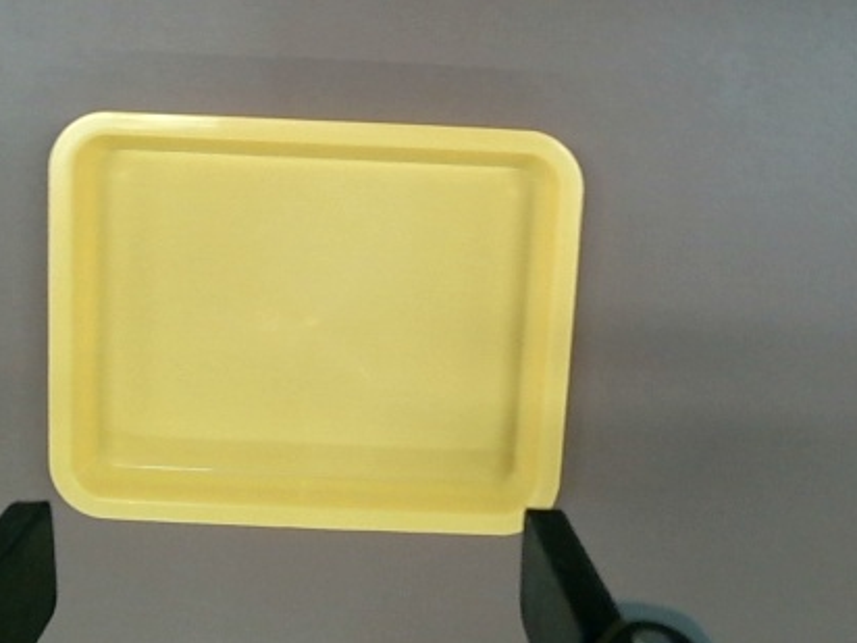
object width the yellow tray: 33.1 cm.
